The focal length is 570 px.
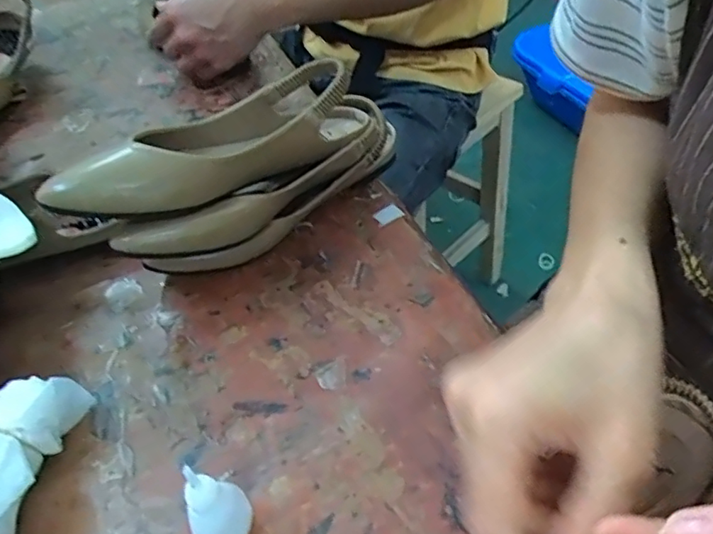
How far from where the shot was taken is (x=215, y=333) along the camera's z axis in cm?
40.5

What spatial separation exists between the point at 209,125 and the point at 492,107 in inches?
24.32

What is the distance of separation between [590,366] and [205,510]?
0.183m

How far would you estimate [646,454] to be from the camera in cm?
20.1

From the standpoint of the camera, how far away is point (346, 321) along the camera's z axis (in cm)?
40.3

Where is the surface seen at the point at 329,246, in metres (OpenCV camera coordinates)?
(-0.022, -0.017, 0.460)

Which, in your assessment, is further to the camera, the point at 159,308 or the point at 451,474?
the point at 159,308

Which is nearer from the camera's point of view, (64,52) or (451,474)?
(451,474)

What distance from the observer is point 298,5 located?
0.582m

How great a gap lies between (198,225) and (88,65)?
51.8cm

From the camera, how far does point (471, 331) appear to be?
15.18 inches

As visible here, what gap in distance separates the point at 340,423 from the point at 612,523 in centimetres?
18.3

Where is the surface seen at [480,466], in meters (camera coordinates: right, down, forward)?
(0.045, 0.072, 0.204)

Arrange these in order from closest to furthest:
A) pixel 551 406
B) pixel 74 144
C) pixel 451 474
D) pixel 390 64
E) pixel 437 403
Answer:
pixel 551 406
pixel 451 474
pixel 437 403
pixel 74 144
pixel 390 64

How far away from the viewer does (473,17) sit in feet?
2.298

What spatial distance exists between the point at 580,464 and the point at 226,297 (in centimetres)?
28.6

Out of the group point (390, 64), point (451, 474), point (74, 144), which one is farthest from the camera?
point (390, 64)

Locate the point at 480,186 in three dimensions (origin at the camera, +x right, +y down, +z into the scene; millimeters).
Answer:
(253, -165, 1158)

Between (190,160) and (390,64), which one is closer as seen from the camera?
(190,160)

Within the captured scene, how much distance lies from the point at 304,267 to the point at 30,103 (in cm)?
45.9

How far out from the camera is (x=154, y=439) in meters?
0.350

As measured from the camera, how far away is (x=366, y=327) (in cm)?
39.7

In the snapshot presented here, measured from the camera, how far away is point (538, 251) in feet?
5.063
